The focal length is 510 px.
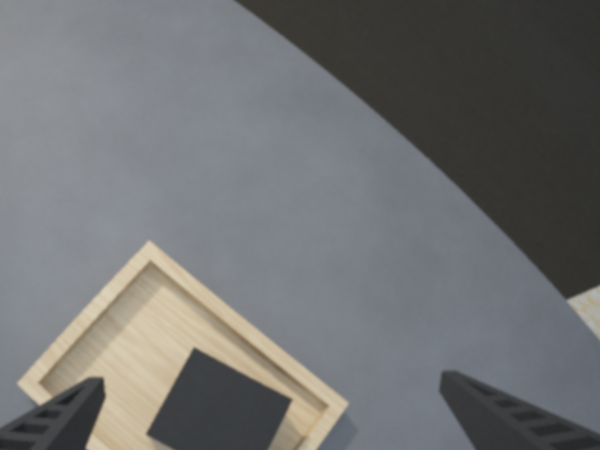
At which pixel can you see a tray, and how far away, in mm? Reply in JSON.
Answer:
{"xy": [140, 373], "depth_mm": 229}

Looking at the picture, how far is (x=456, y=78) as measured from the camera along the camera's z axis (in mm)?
612

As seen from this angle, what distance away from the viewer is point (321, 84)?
1.107 ft

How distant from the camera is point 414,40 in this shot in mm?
616

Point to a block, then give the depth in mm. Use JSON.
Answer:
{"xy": [220, 417], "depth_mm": 206}

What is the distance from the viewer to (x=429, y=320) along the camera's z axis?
0.943 feet

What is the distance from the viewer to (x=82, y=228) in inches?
9.95

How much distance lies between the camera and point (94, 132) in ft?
0.91

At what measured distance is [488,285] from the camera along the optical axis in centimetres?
30.9
